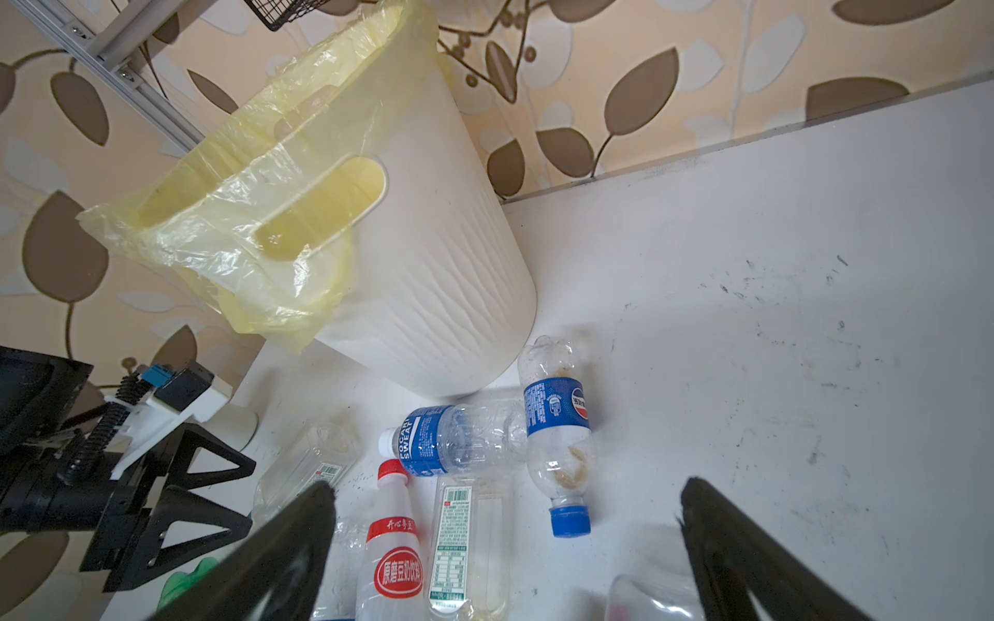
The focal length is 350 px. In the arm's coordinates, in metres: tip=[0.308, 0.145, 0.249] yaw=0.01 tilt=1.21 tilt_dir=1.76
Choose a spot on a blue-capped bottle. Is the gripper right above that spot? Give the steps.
Blue-capped bottle: at (557, 430)
Where the gripper would land: (642, 581)
Offset right in the image ~ -0.037 m
Offset up in the image ~ 0.091 m
Image right, in the arm's axes = (cos(yaw), sin(yaw)) = (cos(0.01), sin(0.01)) = (1.000, 0.010)
Image up, in the arm's axes = (-sin(yaw), cos(yaw)) = (-0.010, 1.000)
Move = offset right * image right + offset up * image up = -0.037 * (1.000, 0.010) + 0.091 * (-0.010, 1.000) = (-0.038, 0.091) m
New position = tip + move = (0.308, 0.145) + (-0.038, 0.091) = (0.270, 0.236) m
Length of the move = sqrt((-0.038)**2 + 0.091**2) = 0.099 m
Lined up (within 0.02 m)? 0.099 >= 0.02, so no
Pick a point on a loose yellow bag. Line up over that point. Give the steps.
Loose yellow bag: at (226, 214)
Where the gripper would land: (642, 581)
Offset right in the image ~ -0.148 m
Offset up in the image ~ 0.136 m
Image right, in the arm's axes = (cos(yaw), sin(yaw)) = (cos(0.01), sin(0.01)) = (1.000, 0.010)
Image up, in the arm's axes = (-sin(yaw), cos(yaw)) = (-0.010, 1.000)
Move = offset right * image right + offset up * image up = -0.148 * (1.000, 0.010) + 0.136 * (-0.010, 1.000) = (-0.149, 0.135) m
New position = tip + move = (0.308, 0.145) + (-0.149, 0.135) = (0.159, 0.280) m
Length of the move = sqrt((-0.149)**2 + 0.135**2) = 0.201 m
Lined up before the move (within 0.02 m)? 0.201 >= 0.02, so no
